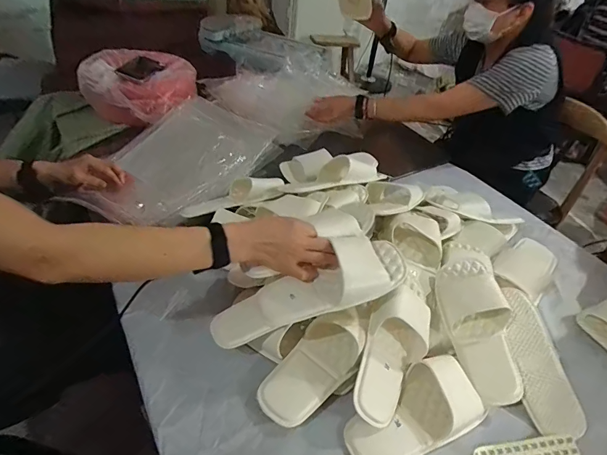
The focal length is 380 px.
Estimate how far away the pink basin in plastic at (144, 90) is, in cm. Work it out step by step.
Opposite edges: (77, 84), (196, 90)
Real span ≈ 36.8 cm
Span in the image = √((196 − 77)² + (90 − 84)²) = 119 px
Depth = focal length × real span / span in the image = 380 × 36.8 / 119 = 117.5 cm
